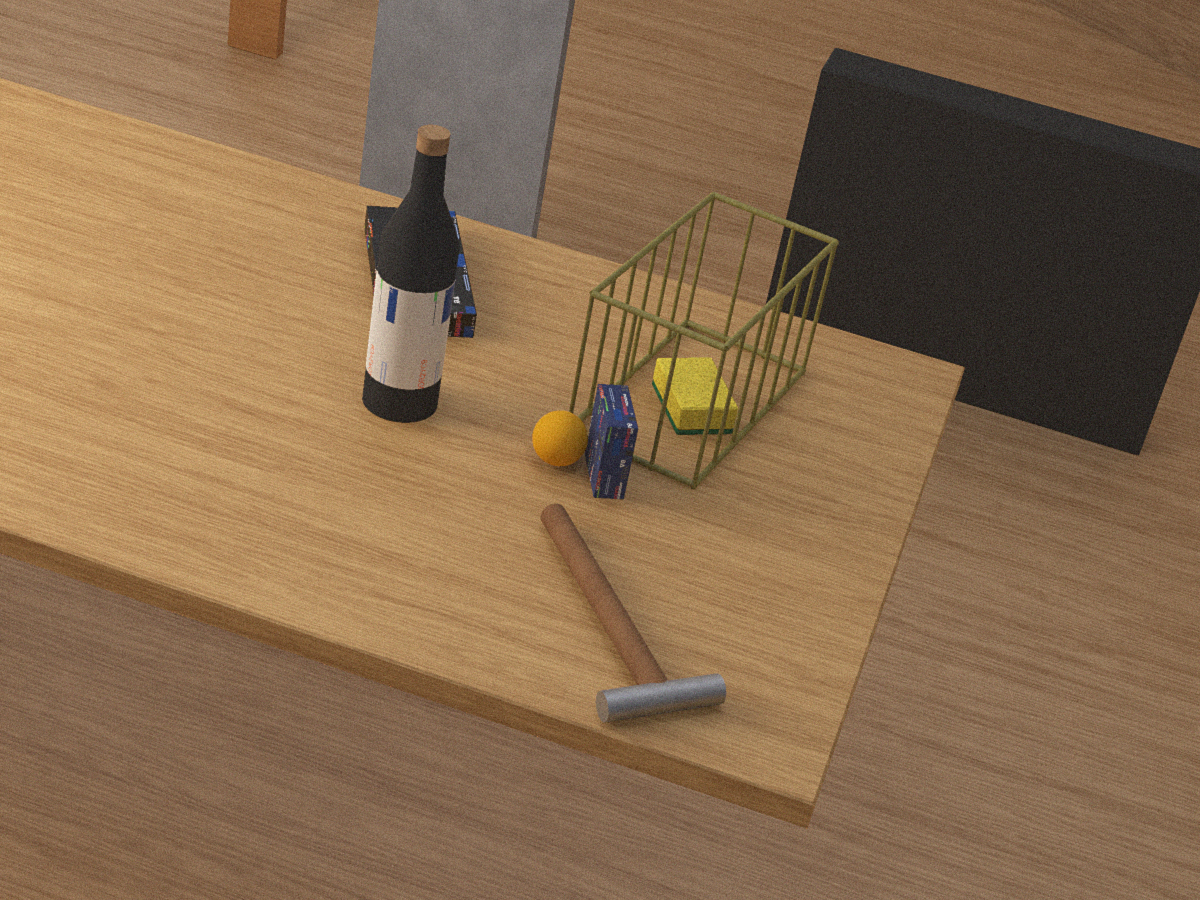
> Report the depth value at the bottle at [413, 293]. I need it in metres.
2.0
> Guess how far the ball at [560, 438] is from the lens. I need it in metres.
2.0
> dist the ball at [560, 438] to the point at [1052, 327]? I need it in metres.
1.7
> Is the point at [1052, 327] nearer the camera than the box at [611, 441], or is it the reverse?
box at [611, 441]
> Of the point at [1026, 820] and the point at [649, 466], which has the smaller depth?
point at [649, 466]
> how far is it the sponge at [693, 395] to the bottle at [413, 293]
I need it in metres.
0.3
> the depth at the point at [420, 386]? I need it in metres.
2.1
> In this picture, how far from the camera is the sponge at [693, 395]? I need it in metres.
2.2
